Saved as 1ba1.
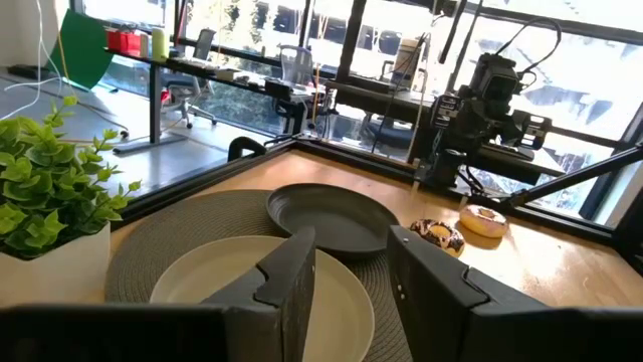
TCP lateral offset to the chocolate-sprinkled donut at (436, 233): right: 157 mm
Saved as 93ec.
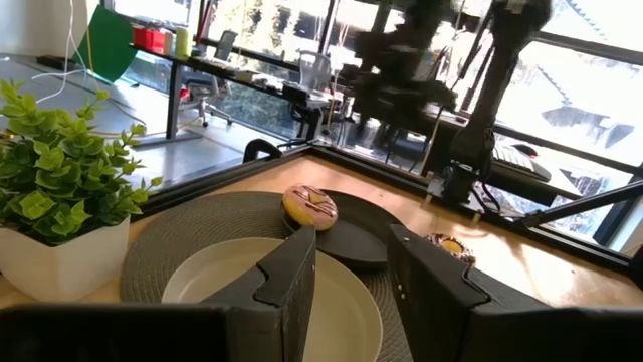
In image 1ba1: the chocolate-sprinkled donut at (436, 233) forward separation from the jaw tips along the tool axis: 338 mm
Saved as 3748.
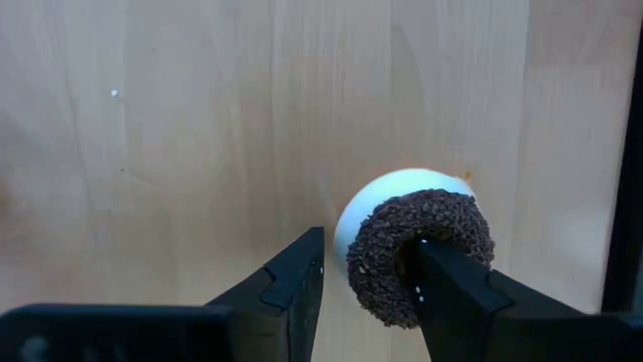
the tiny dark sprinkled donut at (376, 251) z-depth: 91 mm
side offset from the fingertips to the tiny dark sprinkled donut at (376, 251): right: 4 mm
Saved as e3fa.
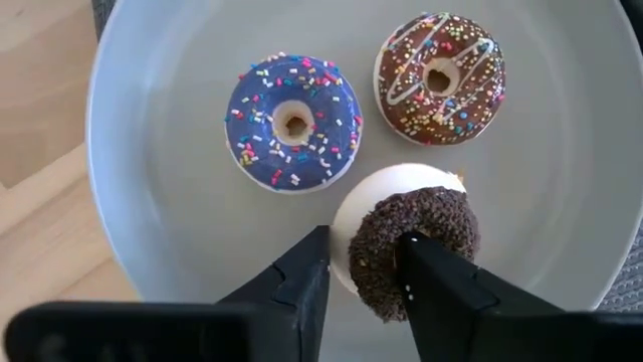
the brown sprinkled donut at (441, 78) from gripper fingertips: 69 mm
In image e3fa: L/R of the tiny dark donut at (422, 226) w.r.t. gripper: right
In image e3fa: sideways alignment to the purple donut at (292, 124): left: 22 mm
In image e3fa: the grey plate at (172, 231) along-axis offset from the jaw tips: 14 mm
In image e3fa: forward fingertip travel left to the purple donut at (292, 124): 25 mm
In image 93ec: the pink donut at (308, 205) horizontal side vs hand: left
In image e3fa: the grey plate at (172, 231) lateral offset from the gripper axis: left: 69 mm
